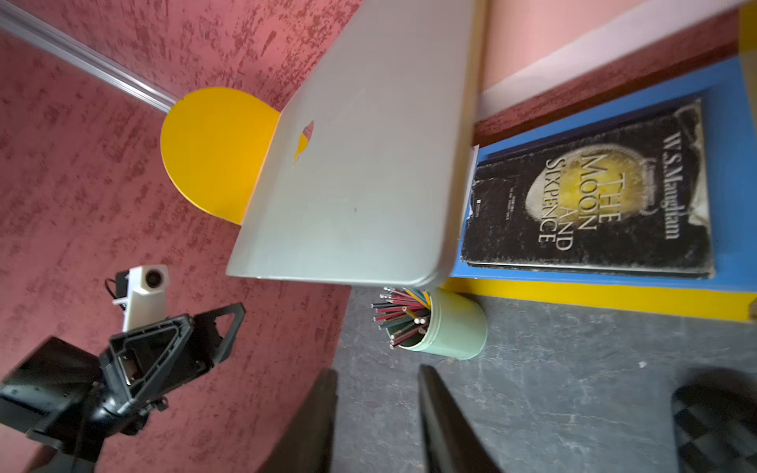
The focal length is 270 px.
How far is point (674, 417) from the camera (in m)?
0.277
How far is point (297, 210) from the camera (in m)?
0.174
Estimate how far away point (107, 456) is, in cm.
54.0
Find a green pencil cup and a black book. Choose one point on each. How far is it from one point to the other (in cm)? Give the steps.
Green pencil cup: at (458, 329), depth ≈ 42.5 cm
Black book: at (592, 202), depth ≈ 27.2 cm
Gap across the image ≈ 19.5 cm
Depth gap = 42.5 − 27.2 = 15.3 cm
Total distance = √(gap across the image² + depth gap²) = √(19.5² + 15.3²) = 24.8 cm
